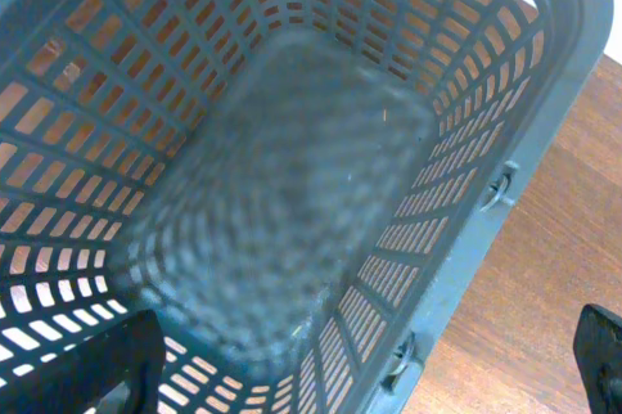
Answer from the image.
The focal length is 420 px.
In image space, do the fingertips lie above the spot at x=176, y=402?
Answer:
yes
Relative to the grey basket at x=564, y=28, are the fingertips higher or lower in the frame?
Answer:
lower
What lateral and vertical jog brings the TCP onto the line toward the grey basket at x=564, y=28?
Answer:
right by 11.1 cm, up by 4.7 cm
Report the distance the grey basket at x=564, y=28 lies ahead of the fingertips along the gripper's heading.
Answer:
18.5 cm
